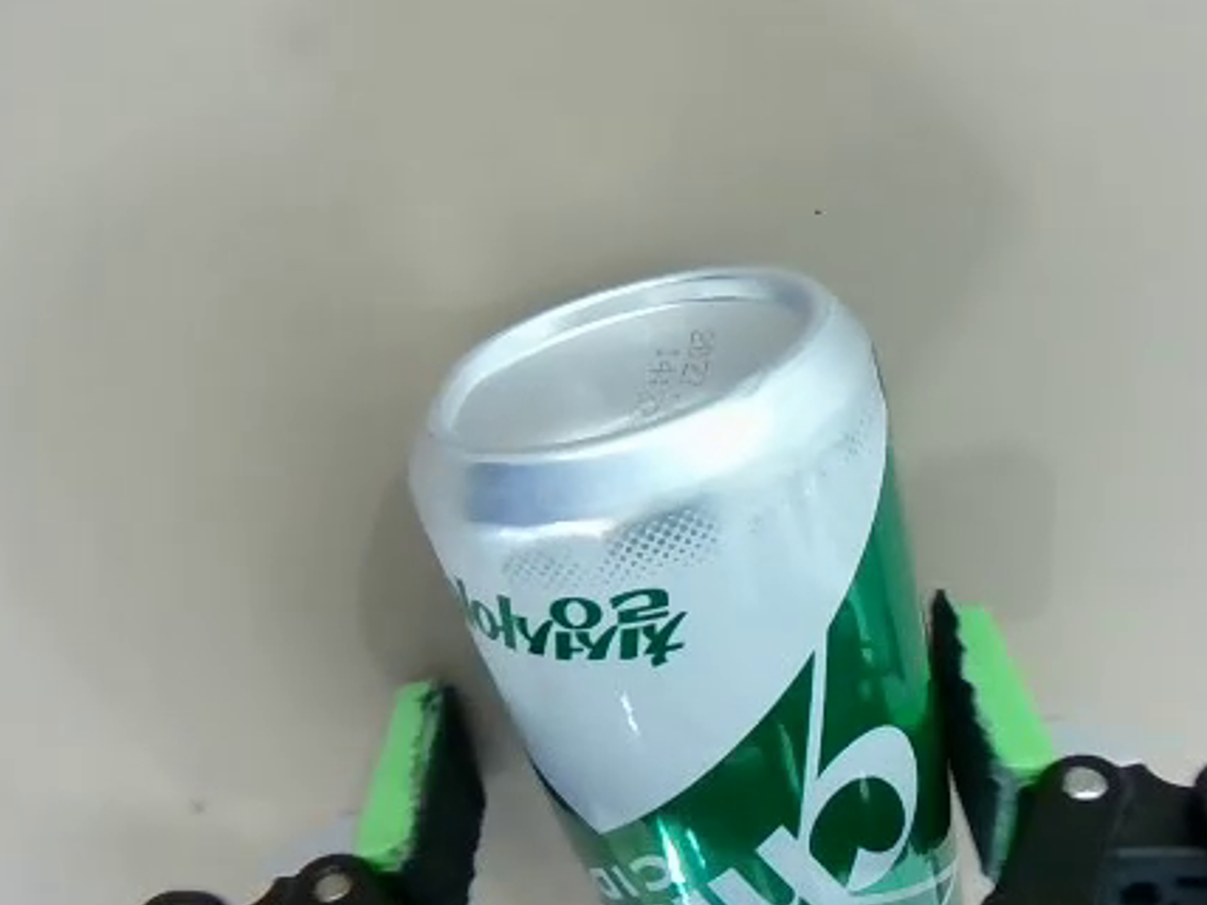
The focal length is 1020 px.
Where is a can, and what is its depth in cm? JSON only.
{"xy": [655, 477], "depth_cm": 9.0}
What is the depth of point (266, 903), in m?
0.094
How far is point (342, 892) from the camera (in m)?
0.093
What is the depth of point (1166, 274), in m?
0.138
